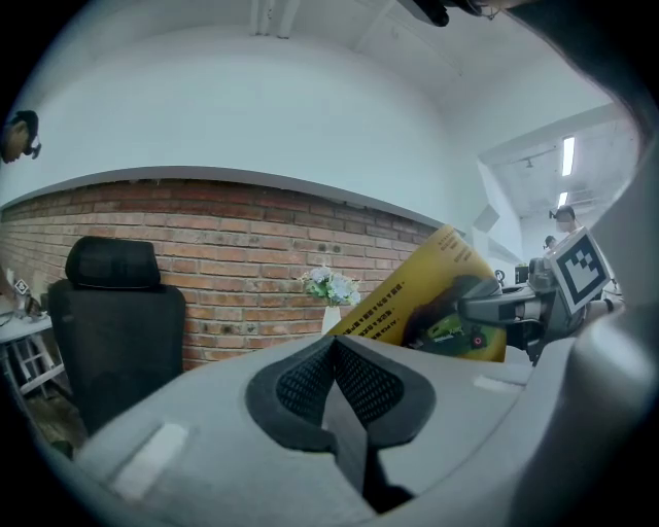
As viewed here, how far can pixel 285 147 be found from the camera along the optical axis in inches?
19.56

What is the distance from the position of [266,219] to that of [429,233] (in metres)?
1.054

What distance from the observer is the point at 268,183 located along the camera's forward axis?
1.796 ft

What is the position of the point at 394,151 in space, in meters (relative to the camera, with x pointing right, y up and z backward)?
(0.345, 0.591, -0.715)

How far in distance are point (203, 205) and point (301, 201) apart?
1.359ft

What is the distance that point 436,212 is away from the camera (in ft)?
2.697

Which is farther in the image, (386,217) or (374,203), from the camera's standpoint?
(386,217)

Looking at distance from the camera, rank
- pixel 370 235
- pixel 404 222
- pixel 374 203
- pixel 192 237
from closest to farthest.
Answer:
pixel 192 237, pixel 374 203, pixel 370 235, pixel 404 222

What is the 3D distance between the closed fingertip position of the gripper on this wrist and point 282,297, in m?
0.552

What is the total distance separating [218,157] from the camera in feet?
1.342

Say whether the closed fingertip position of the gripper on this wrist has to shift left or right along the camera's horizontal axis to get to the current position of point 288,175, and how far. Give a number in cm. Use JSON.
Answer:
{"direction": "left", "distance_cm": 16.0}

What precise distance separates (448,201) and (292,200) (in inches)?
40.50

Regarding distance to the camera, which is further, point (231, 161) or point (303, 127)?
point (303, 127)

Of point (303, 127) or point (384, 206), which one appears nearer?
point (303, 127)

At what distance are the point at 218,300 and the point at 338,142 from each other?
0.814m

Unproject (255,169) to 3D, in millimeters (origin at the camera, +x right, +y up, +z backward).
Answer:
(-260, 312, -460)

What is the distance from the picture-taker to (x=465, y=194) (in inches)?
37.87

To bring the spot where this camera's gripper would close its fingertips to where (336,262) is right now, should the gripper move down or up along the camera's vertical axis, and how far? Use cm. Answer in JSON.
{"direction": "up", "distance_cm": 3.9}

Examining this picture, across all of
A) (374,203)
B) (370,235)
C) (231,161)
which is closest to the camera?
(231,161)

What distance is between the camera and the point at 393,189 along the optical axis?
68.6 cm

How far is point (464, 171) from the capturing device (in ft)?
3.101

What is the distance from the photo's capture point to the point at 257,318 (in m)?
0.566

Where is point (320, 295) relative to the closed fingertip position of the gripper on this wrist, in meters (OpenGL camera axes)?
(-0.046, -0.071, -0.417)

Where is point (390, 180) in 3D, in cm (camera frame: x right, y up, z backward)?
(28.7, 38.6, -68.2)

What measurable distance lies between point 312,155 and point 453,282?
2.008ft

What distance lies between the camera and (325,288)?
52.5 centimetres

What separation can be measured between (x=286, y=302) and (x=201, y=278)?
35.4 centimetres
